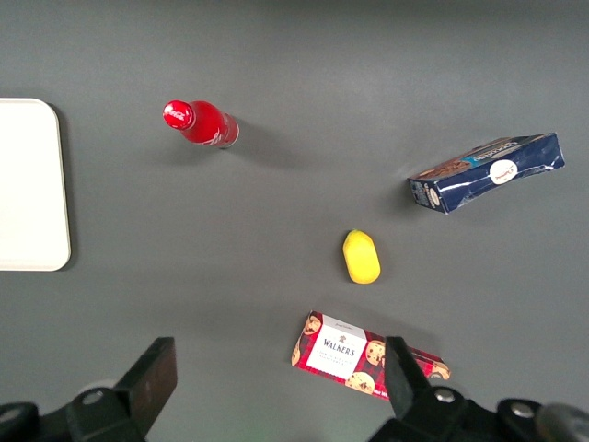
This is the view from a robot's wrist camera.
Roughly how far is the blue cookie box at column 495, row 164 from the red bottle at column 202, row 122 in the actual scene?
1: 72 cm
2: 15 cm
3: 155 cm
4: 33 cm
4
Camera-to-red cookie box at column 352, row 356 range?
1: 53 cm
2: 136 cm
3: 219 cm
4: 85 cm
1
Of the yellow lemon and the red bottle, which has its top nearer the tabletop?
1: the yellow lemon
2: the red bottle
1
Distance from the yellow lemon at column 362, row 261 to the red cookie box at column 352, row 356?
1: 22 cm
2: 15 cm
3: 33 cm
2
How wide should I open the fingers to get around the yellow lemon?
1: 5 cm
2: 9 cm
1
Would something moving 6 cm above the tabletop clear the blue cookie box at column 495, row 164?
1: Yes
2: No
2
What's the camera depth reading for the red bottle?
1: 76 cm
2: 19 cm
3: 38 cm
3
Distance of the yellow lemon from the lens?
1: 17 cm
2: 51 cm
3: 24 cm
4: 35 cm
2
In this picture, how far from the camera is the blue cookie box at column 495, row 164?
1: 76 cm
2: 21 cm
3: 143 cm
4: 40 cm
4
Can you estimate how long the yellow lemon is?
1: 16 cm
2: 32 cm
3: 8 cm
3
